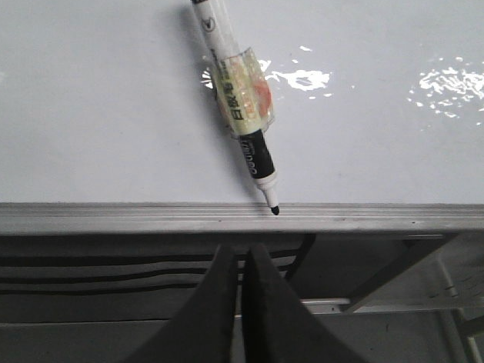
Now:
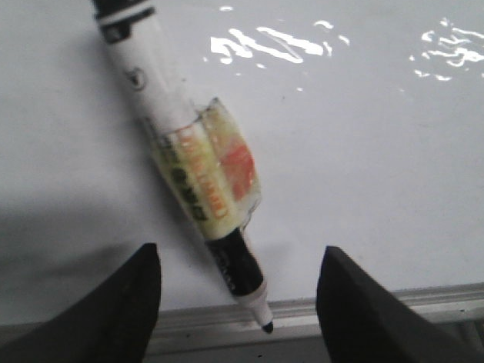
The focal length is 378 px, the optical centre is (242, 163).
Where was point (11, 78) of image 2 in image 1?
[128, 31]
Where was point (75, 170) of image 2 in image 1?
[157, 93]
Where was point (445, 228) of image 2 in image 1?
[399, 157]
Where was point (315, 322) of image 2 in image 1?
[308, 220]
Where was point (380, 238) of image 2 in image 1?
[353, 160]
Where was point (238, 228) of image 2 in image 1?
[260, 130]
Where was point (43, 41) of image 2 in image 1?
[148, 10]
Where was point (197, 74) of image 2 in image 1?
[237, 35]
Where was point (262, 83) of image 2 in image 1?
[277, 43]
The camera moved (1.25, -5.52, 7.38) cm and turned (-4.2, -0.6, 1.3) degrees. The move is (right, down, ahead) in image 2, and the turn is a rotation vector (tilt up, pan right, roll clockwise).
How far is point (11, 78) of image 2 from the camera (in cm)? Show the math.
Same point in image 1: (128, 31)
Lens distortion: small
With the camera's turn undone = (128, 31) rotated by (4.2, 0.6, -1.3) degrees = (126, 2)
Shift in x = 126 − 11 = 115 px
Pixels from centre = 126 − 242 = -116 px
Depth = (focal length × move right − pixels from centre × move ahead) ÷ shift = (378 × 1.25 − (-116) × 7.38) ÷ 115 = (472.5 − (-856.08)) ÷ 115 = 1328.58 ÷ 115 = 11.6 cm
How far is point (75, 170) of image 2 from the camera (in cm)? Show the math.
Same point in image 1: (157, 93)
Lens distortion: small
With the camera's turn undone = (157, 93) rotated by (4.2, 0.6, -1.3) degrees = (158, 66)
Shift in y = 66 − 170 = -104 px
Pixels from centre = 66 − 163 = -97 px
Depth = (focal length × move down − pixels from centre × move ahead) ÷ shift = (378 × (-5.52) − (-97) × 7.38) ÷ (-104) = (-2086.56 − (-715.86)) ÷ (-104) = -1370.7 ÷ (-104) = 13.2 cm
